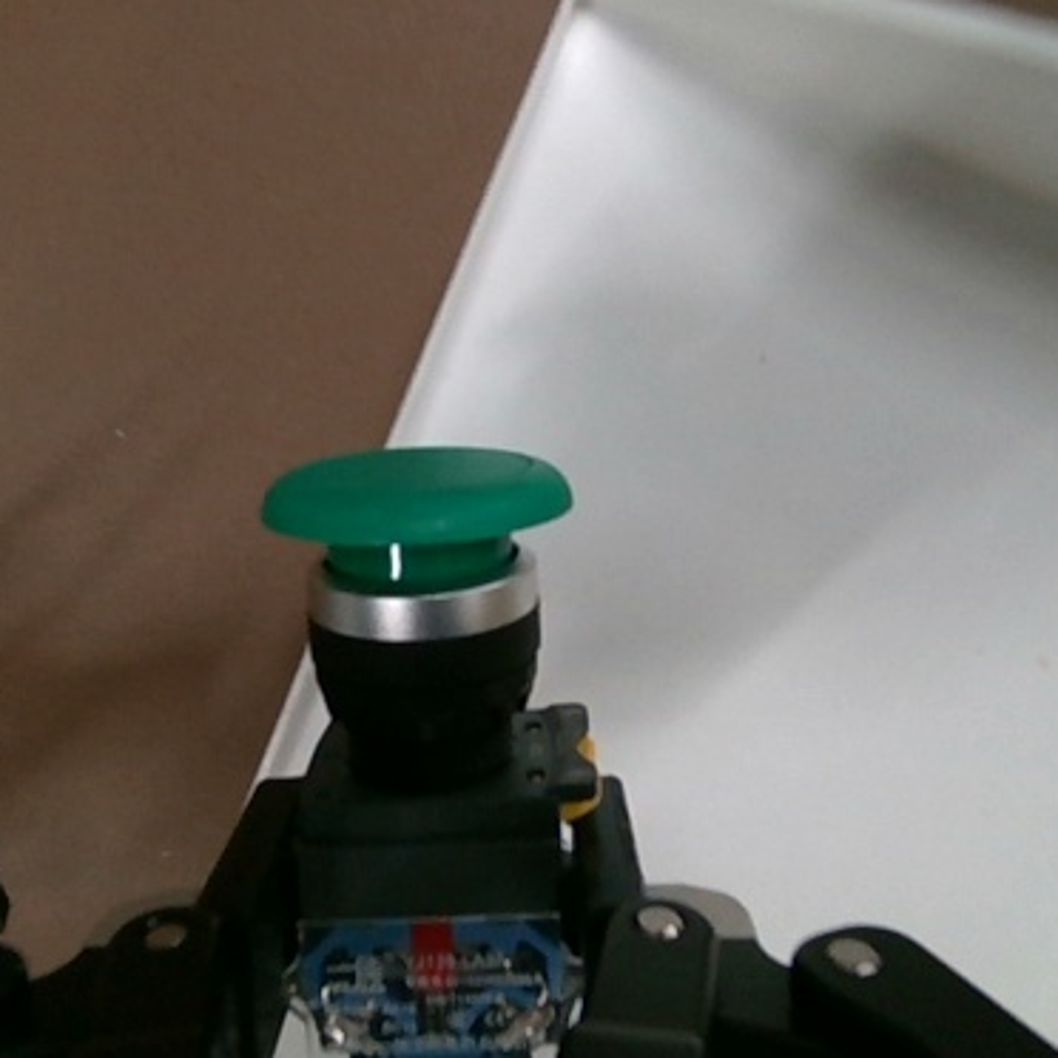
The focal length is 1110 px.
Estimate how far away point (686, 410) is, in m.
0.272
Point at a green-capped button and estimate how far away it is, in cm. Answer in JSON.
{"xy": [410, 521], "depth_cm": 12.9}
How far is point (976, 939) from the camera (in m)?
0.274
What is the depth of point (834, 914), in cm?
27.6
